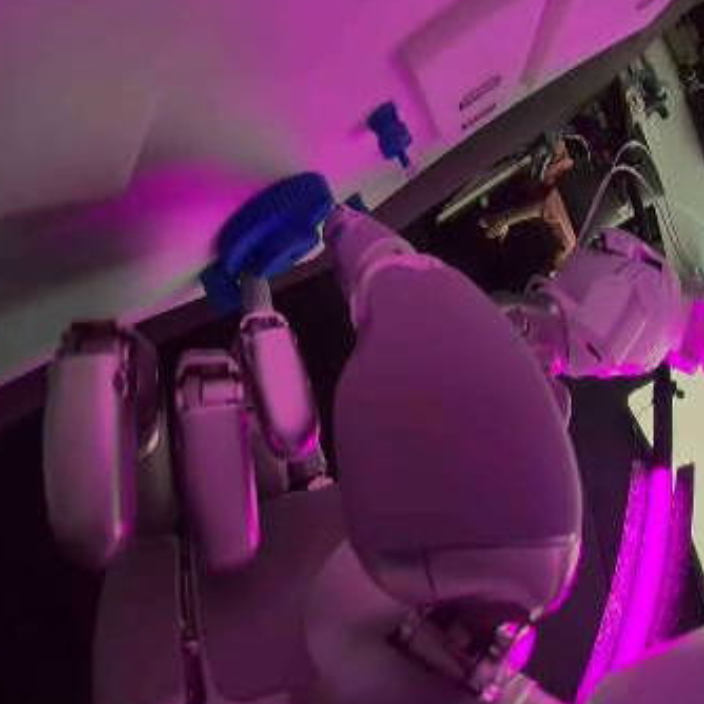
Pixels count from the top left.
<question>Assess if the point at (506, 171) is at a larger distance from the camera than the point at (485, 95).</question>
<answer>yes</answer>
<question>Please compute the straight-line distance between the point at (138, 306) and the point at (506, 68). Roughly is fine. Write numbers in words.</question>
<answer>eight inches</answer>
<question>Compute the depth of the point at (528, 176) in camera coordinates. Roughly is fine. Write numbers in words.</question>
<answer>fifty inches</answer>
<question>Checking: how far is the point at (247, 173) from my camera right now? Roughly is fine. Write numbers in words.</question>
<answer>three inches</answer>
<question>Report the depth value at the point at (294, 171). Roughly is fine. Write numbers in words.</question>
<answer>four inches</answer>
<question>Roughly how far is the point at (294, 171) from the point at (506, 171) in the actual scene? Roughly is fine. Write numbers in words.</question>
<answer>sixty-one inches</answer>
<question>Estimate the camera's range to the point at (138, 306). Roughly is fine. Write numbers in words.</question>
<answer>five inches</answer>
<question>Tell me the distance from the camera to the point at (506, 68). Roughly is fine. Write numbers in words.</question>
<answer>four inches</answer>
